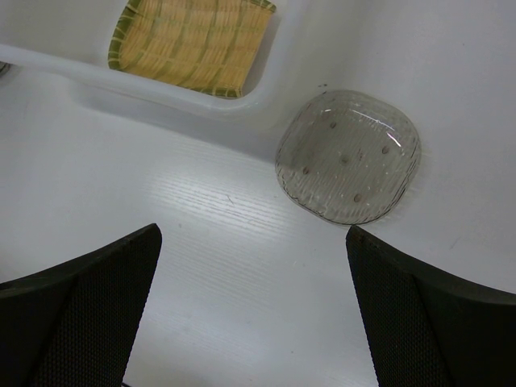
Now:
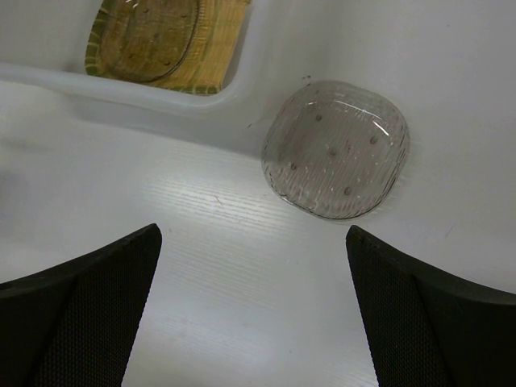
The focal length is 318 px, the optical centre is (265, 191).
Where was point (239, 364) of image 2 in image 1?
[239, 361]
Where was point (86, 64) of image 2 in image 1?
[109, 59]
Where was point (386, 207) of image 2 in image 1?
[394, 216]
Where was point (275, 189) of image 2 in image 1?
[287, 192]
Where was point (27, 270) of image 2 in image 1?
[34, 256]
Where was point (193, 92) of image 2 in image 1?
[213, 94]
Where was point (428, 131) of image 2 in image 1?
[439, 144]
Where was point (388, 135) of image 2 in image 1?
[400, 146]
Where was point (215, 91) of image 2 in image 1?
[235, 95]
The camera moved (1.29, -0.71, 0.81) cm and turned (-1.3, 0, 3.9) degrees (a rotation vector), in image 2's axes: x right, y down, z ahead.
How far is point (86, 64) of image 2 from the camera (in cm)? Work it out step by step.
Same point in image 1: (109, 59)
Lens distortion: small
Without the rotation = (109, 59) rotated by (1.3, 0, -3.9) degrees = (99, 62)
Parallax in x = 99 - 86 = 13 px
Pixels from centre = 99 - 265 = -166 px
Depth = (focal length · move right - pixels from centre · move ahead) / parallax = (318 · 1.29 - (-166) · 0.81) / 13 = (410.22 - (-134.46)) / 13 = 544.68 / 13 = 41.9 cm
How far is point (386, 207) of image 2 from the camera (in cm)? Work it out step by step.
Same point in image 1: (394, 216)
Lens distortion: small
Without the rotation = (394, 216) rotated by (1.3, 0, -3.9) degrees = (395, 200)
Parallax in x = 395 - 386 = 9 px, too small to triangulate
Depth by eye ≈ 32.5 cm
